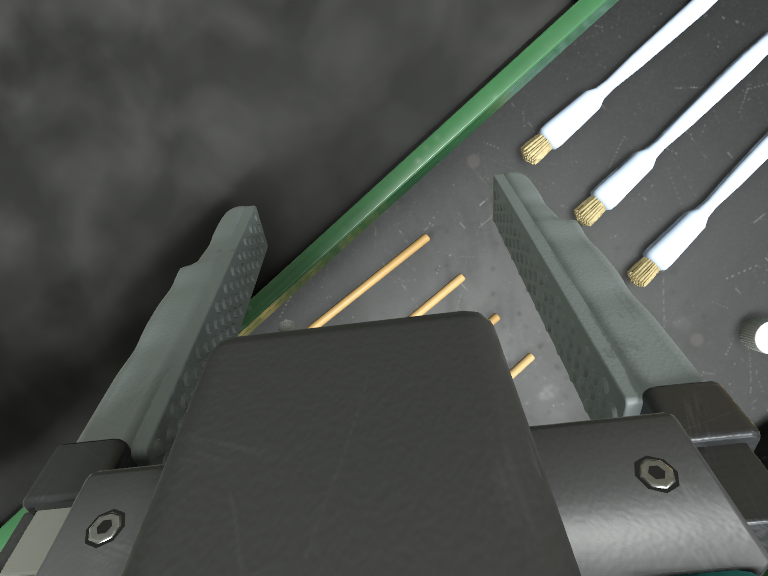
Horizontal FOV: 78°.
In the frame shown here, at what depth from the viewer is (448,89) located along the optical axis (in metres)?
0.213

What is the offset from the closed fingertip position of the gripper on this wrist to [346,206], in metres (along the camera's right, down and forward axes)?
(-0.015, -0.011, 0.053)

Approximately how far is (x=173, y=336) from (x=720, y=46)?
1.209 feet

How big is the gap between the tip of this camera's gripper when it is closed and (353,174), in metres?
0.059

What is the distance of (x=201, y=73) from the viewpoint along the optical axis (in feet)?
0.717

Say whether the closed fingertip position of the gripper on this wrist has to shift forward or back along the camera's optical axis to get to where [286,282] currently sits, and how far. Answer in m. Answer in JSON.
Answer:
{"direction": "forward", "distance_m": 0.048}

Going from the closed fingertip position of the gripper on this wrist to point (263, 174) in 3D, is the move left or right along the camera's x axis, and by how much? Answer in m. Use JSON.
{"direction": "left", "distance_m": 0.053}

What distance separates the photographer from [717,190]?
30.4 cm

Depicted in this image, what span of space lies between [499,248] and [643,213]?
0.318 ft

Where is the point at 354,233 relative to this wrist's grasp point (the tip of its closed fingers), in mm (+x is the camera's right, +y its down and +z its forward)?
(-11, 0, 62)

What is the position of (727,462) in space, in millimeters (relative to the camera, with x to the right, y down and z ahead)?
(49, 25, 67)

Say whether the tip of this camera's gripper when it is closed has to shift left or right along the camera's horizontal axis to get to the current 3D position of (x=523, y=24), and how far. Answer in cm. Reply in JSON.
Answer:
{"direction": "right", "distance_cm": 6.4}

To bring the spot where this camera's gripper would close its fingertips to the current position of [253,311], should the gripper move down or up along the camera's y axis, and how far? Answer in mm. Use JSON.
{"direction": "down", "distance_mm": 37}

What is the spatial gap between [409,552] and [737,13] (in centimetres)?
40.0

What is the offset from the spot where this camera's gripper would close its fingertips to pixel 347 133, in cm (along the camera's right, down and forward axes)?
(-1.4, -4.4, 5.1)

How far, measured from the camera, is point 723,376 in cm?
32.2

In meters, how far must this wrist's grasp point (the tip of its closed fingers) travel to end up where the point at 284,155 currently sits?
0.077

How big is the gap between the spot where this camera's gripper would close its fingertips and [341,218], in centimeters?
4.7

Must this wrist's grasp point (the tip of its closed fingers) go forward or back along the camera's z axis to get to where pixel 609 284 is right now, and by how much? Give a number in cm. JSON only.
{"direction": "back", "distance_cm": 6.4}

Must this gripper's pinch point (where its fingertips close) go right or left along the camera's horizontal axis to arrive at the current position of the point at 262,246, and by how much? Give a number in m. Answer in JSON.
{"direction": "left", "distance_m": 0.039}
